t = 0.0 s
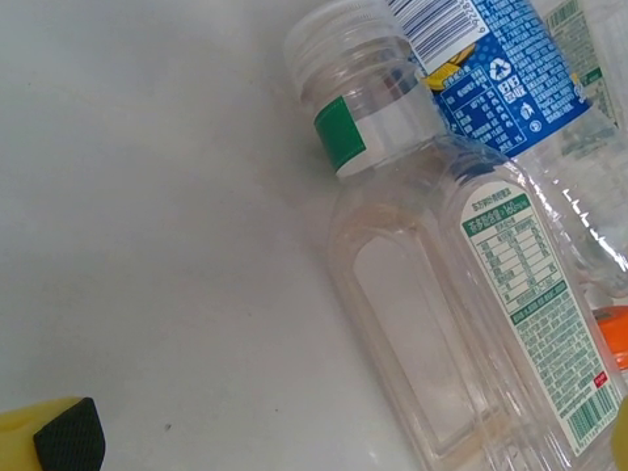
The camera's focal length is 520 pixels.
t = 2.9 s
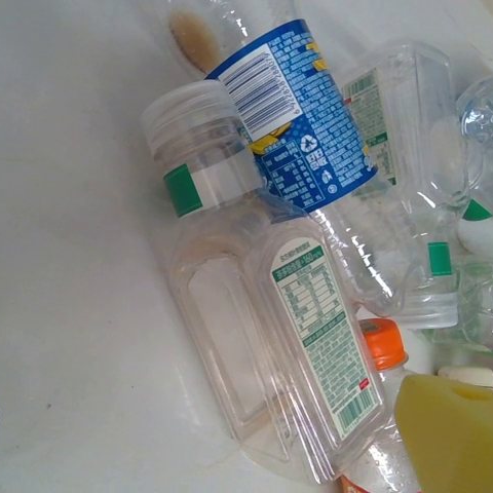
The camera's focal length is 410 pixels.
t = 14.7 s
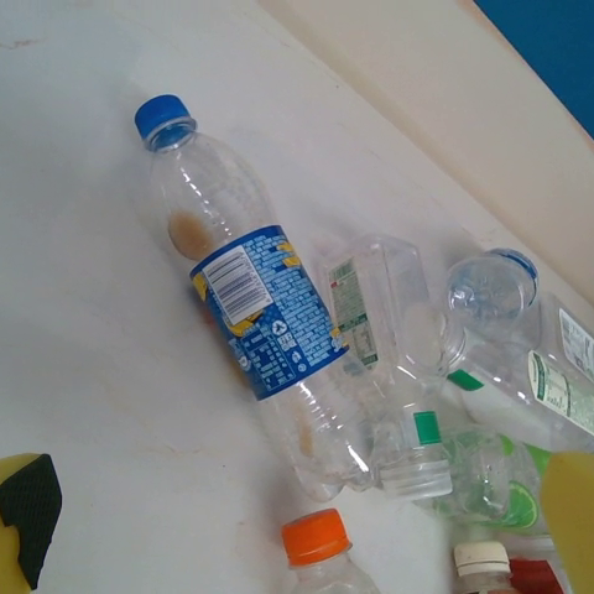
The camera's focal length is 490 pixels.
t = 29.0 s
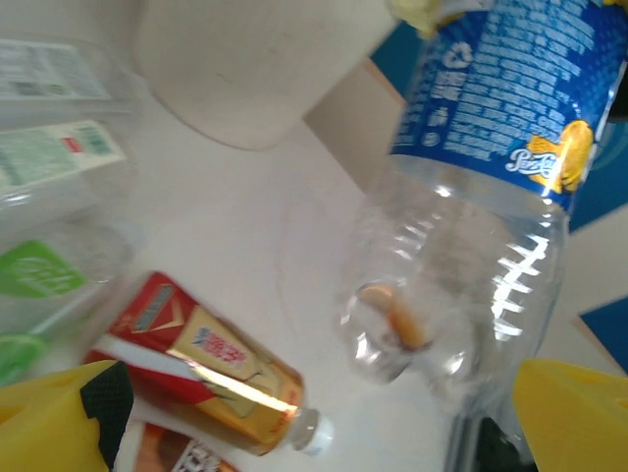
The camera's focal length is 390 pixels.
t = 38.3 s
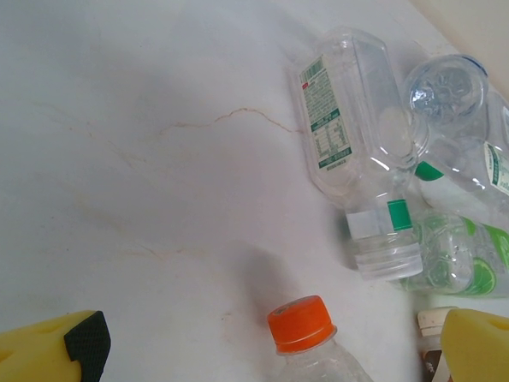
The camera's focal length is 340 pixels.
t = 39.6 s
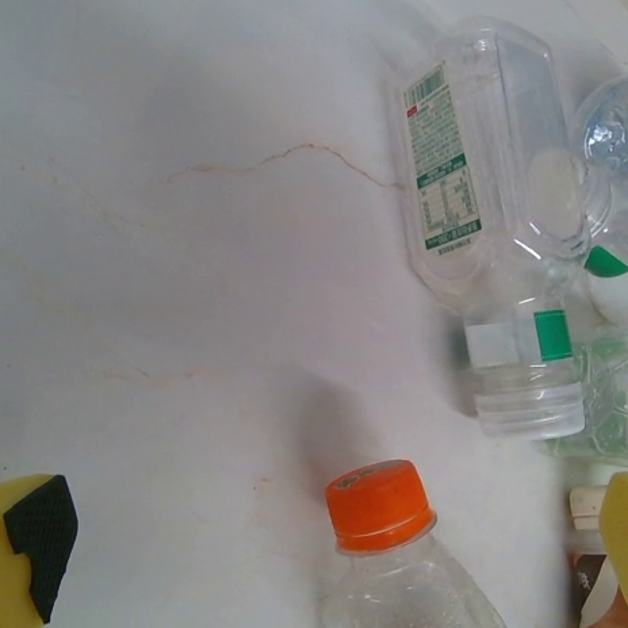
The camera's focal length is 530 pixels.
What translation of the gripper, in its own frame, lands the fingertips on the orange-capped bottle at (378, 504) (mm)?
right 13 mm, down 46 mm, forward 43 mm
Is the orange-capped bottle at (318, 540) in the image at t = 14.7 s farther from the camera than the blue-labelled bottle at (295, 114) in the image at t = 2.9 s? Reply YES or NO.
YES
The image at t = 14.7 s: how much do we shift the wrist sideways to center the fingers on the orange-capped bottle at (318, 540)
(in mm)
right 11 mm
